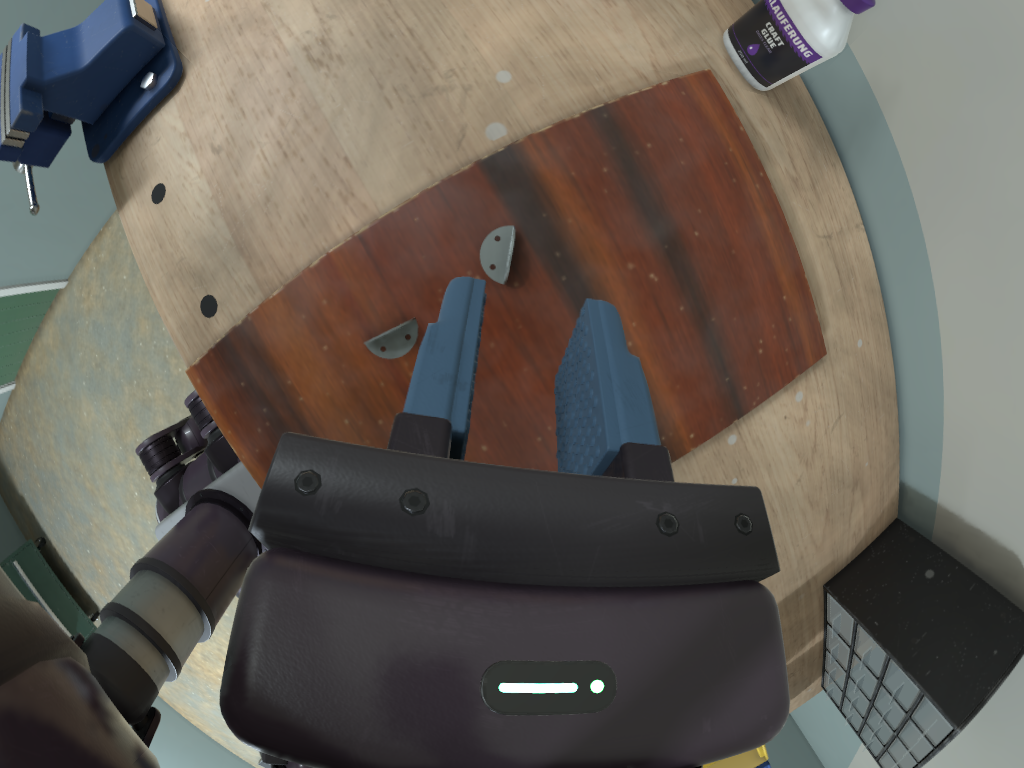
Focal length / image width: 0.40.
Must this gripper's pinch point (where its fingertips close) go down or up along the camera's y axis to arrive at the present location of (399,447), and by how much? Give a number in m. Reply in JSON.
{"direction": "down", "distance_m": 0.027}

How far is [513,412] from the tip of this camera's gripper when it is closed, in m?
0.16

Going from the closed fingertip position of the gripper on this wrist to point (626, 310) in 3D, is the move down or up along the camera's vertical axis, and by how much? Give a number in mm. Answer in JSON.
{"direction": "up", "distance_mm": 35}

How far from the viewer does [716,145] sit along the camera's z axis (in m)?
0.25

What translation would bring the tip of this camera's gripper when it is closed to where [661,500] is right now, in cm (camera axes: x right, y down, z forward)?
(2.3, 3.6, -6.1)

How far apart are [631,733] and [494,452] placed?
0.831ft

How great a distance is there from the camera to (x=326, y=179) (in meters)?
0.25

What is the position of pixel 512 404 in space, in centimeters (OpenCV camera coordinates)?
(0.0, 1.4, 28.6)

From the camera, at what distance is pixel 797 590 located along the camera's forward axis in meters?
0.40

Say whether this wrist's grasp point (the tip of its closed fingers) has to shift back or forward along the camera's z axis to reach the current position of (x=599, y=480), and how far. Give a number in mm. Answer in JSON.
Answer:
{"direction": "back", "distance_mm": 60}

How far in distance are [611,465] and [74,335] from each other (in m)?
2.06

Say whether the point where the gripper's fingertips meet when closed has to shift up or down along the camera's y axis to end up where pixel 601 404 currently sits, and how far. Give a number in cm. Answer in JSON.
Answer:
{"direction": "down", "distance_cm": 2.0}

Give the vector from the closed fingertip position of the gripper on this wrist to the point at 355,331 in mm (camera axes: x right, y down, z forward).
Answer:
(-109, -20, 134)

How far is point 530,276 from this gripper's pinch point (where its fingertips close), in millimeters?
146

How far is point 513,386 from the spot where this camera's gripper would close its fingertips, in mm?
153

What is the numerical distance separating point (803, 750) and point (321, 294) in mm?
2921

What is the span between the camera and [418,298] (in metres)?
0.26

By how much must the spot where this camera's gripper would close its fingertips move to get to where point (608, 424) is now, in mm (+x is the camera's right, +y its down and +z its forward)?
(17, 24, -42)

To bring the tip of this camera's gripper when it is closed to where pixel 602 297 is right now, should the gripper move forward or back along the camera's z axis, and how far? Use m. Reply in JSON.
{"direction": "forward", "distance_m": 0.142}

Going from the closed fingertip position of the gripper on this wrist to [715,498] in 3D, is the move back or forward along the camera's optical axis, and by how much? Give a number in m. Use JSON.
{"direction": "back", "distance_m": 0.059}
